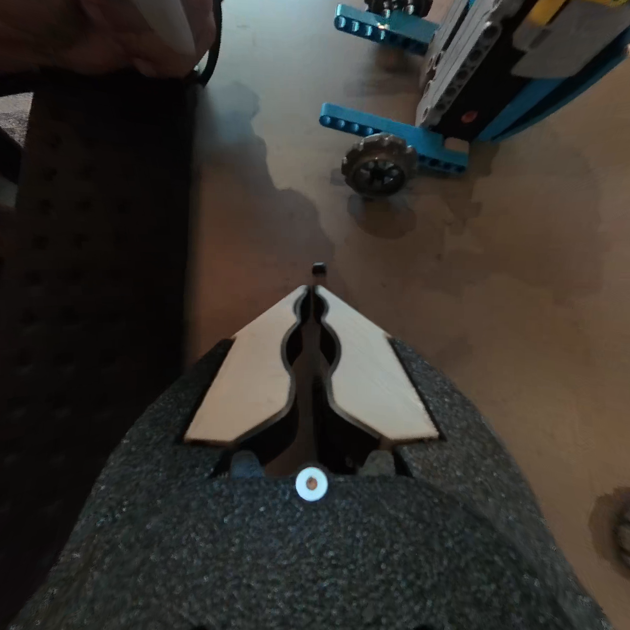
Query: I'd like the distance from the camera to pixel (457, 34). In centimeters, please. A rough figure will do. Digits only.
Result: 12
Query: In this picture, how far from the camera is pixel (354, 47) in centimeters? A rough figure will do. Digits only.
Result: 18
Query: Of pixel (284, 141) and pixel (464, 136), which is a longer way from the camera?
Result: pixel (284, 141)
